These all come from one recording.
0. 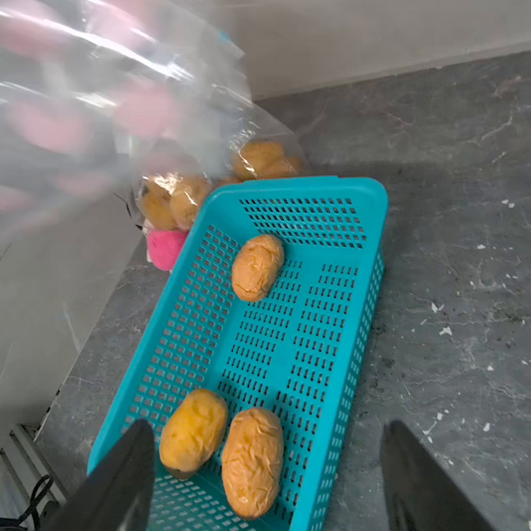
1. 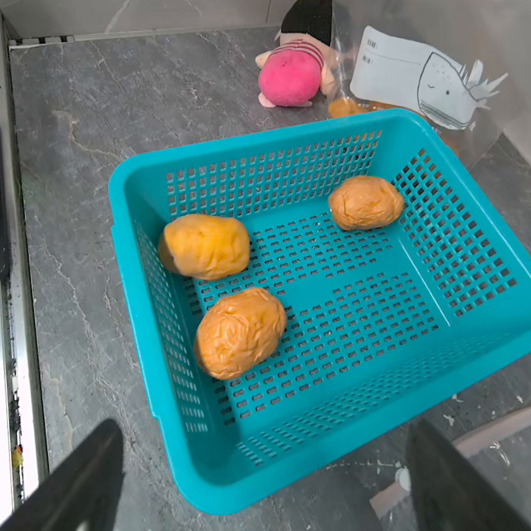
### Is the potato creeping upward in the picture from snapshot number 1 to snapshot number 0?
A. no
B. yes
A

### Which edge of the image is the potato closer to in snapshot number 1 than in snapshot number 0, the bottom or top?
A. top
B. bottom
A

